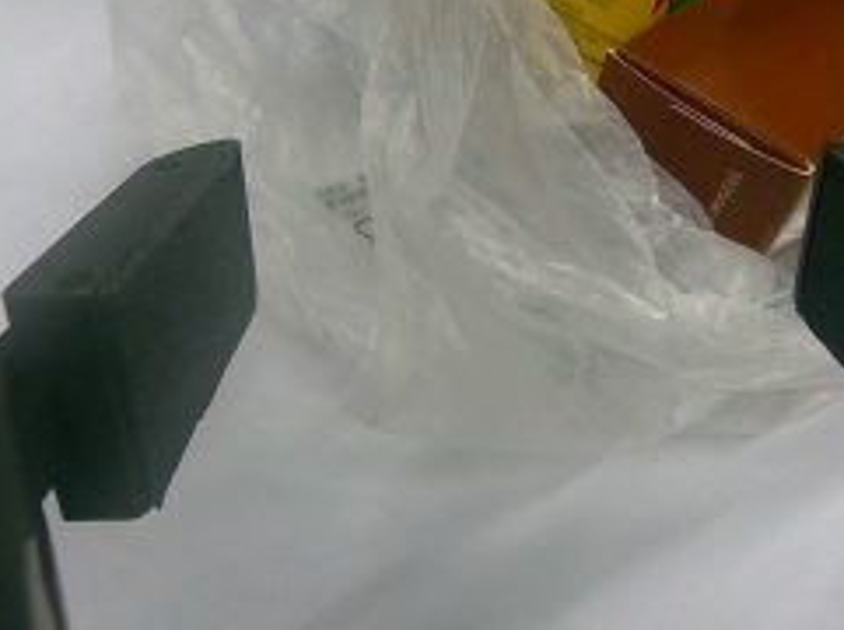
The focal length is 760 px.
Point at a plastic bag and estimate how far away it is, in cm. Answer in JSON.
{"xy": [485, 250], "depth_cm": 12.0}
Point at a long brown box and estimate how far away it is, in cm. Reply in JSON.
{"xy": [758, 71], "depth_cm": 17.1}
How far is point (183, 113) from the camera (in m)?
0.181
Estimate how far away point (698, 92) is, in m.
0.162
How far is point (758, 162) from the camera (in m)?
0.155
